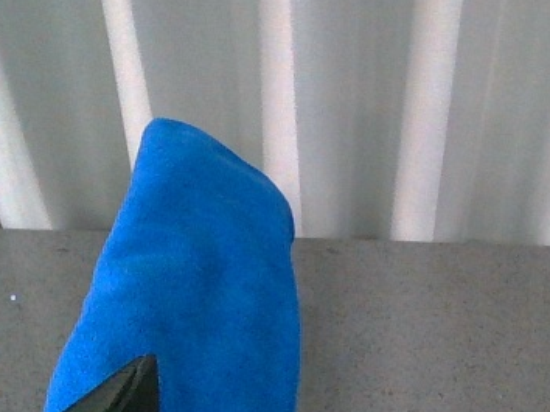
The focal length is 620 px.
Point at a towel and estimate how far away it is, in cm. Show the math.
Pixel: (188, 338)
Endpoints: (69, 338), (297, 391)
Apparent size = √((297 − 69)² + (391 − 338)²) = 234 px
True size ≈ 11.9 cm
Depth = focal length × true size / apparent size = 620 × 11.9 / 234 = 31.5 cm
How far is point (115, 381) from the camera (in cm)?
9.0
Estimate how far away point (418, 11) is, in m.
0.563
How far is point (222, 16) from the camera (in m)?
0.596
